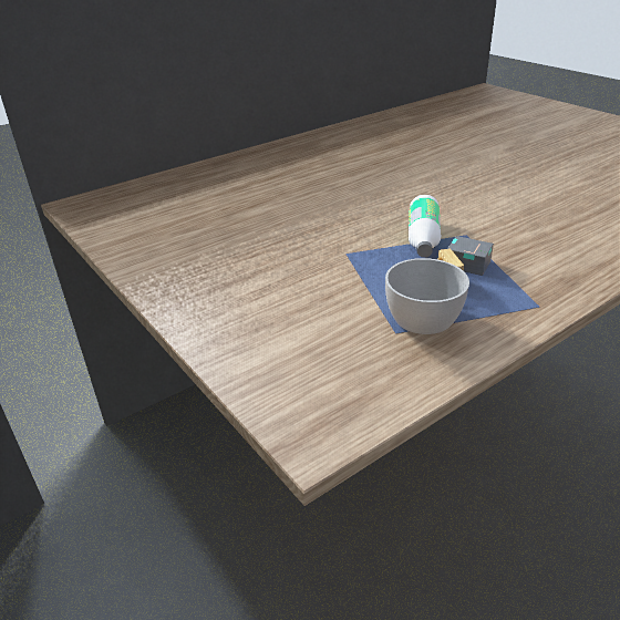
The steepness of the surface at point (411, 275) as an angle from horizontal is 82 degrees.
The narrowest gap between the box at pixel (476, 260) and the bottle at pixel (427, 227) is 27 mm.
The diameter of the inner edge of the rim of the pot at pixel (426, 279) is 132 mm.
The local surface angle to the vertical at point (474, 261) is 1 degree.
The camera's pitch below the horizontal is 35 degrees.
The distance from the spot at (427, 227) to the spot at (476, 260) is 123 mm.
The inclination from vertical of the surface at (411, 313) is 9 degrees.
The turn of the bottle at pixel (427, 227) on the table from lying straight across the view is 81 degrees.
